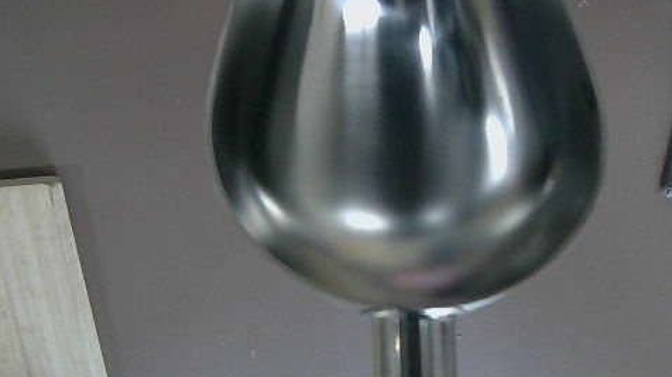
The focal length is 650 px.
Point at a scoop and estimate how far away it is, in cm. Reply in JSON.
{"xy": [408, 140], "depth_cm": 11.4}
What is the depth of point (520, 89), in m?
0.120
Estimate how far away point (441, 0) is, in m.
0.114
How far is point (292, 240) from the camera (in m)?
0.123
